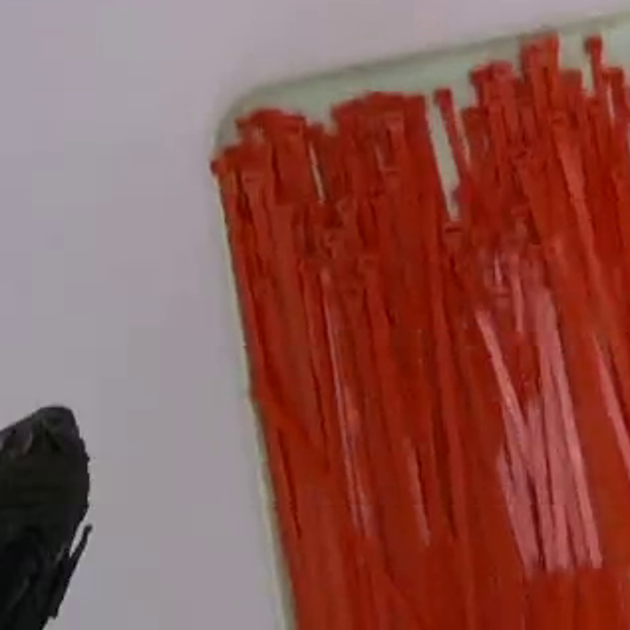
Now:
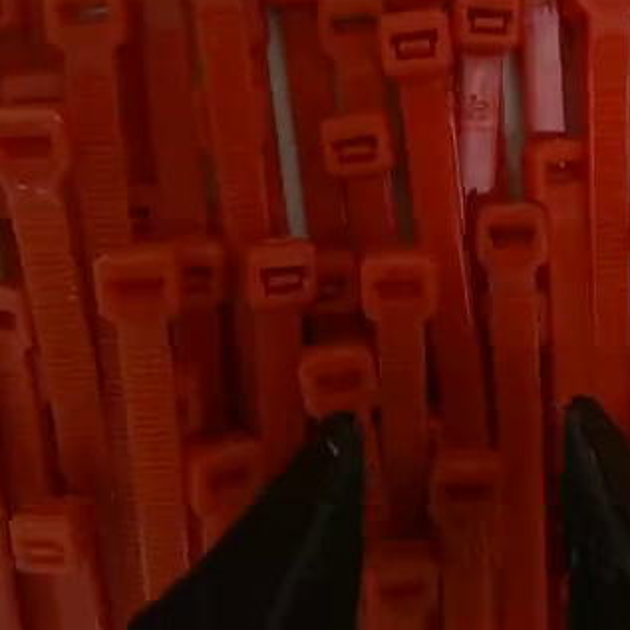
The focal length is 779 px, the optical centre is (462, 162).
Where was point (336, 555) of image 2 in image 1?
on the gripper
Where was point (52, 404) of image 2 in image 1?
[261, 252]
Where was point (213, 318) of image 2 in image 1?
[301, 223]
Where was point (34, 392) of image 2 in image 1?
[256, 250]
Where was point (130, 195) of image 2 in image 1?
[276, 194]
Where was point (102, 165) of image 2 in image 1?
[269, 186]
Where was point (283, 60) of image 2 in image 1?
[313, 155]
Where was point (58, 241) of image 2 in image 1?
[261, 204]
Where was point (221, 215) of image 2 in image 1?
[300, 196]
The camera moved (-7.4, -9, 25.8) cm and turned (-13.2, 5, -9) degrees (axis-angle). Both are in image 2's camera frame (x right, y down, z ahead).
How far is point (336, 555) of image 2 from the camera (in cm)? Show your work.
Same point in image 1: it moves with the camera, so can't triangulate
Depth ≈ 8.3 cm
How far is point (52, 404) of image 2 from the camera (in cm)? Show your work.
Same point in image 1: (261, 252)
Lens distortion: small
Corrected for the turn = (261, 252) rotated by (13.2, -5, 9) degrees = (188, 33)
Disparity in y = 33 − 404 = -371 px
Pixels from centre = 33 − 162 = -129 px
Depth = (focal length × move down − pixels from centre × move ahead) ÷ disparity = (779 × (-9) − (-129) × 25.8) ÷ (-371) = (-7011 − (-3328.2)) ÷ (-371) = -3682.8 ÷ (-371) = 9.9 cm
